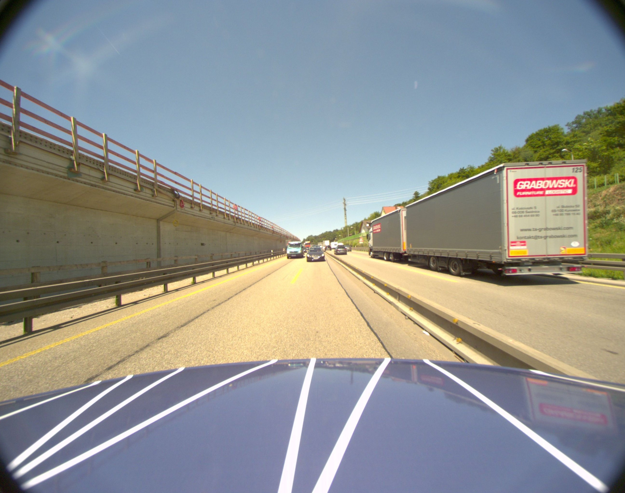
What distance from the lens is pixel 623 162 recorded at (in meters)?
29.1

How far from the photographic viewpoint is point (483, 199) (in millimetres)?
7853

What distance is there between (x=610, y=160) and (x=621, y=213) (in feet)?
56.7

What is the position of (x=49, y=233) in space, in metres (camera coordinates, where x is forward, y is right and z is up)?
(7.93, -9.55, 0.54)

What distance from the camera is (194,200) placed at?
15.4 m

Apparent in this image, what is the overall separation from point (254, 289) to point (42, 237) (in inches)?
295

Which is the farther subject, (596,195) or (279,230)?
(279,230)

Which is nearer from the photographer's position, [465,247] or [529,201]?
[529,201]

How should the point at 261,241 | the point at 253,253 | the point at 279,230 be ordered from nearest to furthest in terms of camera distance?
the point at 253,253, the point at 261,241, the point at 279,230

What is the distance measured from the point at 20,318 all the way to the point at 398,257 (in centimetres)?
1732

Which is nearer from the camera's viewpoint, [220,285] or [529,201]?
[529,201]

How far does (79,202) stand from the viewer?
8591mm

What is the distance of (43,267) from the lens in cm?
770

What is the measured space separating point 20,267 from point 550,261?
15.9m

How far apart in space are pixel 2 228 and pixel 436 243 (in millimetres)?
16294

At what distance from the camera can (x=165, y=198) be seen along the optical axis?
12582 mm

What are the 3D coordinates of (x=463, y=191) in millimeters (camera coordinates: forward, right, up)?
(8927, 6072, 2325)

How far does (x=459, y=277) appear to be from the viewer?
1009 centimetres

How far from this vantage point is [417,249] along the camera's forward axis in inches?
515

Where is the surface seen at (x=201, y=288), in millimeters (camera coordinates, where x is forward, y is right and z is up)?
(9798, -5017, -1763)

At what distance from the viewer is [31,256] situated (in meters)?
7.40

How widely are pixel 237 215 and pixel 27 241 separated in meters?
16.3

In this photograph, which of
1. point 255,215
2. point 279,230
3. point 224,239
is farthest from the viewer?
point 279,230
